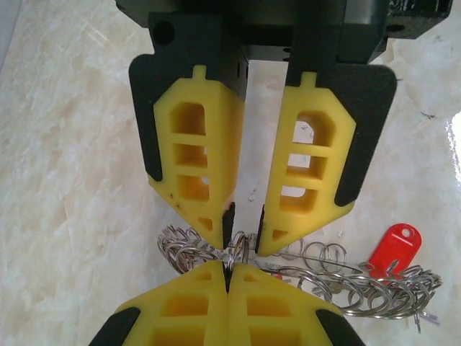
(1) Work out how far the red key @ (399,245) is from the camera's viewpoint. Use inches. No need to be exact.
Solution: 8
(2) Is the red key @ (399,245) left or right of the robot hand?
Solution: right
